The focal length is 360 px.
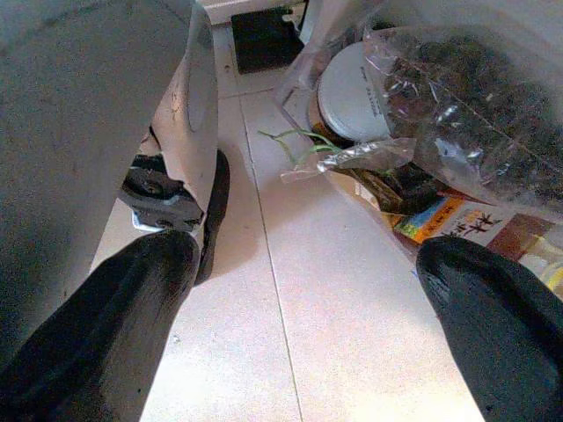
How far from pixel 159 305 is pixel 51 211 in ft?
0.110

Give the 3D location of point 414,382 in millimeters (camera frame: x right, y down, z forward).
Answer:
(203, 268, 529)

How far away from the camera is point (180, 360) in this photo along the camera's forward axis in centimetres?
54.9

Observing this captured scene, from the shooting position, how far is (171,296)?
0.282ft

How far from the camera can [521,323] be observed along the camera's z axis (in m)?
0.064

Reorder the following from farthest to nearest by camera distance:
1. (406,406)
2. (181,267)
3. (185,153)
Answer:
1. (406,406)
2. (185,153)
3. (181,267)

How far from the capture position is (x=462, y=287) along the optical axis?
80 mm

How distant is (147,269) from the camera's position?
73 mm

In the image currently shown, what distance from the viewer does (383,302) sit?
0.540 m

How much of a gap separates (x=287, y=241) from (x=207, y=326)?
18.0cm

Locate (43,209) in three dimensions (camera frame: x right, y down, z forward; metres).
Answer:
(-0.053, 0.001, 0.079)

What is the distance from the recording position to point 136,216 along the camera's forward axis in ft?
1.020

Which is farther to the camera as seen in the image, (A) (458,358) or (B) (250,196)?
(B) (250,196)

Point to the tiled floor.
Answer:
(335, 299)

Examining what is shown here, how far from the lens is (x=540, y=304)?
6.4 centimetres

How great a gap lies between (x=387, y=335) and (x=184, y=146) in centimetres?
45.7

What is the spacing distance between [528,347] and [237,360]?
538 mm

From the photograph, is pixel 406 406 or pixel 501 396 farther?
pixel 406 406
